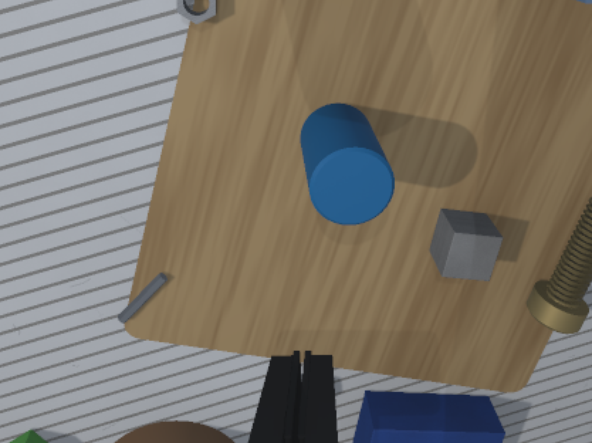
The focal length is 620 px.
Figure out whether the driver bit at pixel x=142, y=297 lies left or right of the hand.
Left.
Alignment to the nut at pixel x=196, y=14, two components please: lateral and vertical.
Left 5.5 centimeters, up 4.8 centimeters.
9.8 centimeters forward along the gripper axis — would that still leave it short of the nut at pixel x=196, y=14?
Yep.
In the direction the gripper is pointing, how far off is the bolt at pixel x=577, y=269?
About 18.5 centimeters.
How far left or right should I steer the arm to line up with the cylinder at pixel x=345, y=165?
Right 0.9 centimeters.
Quick check: fingertips to the cube at pixel x=464, y=244, along the approach axis, how far?
About 17.3 centimeters.
